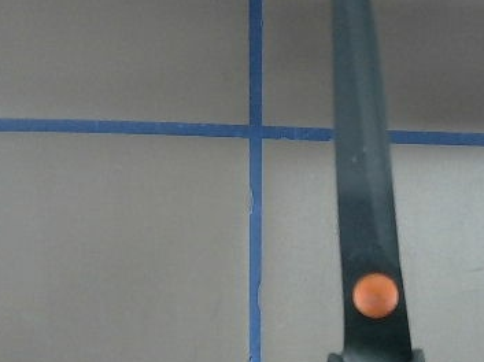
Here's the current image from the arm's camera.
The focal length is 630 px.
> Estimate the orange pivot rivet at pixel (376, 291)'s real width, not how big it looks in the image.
11 millimeters
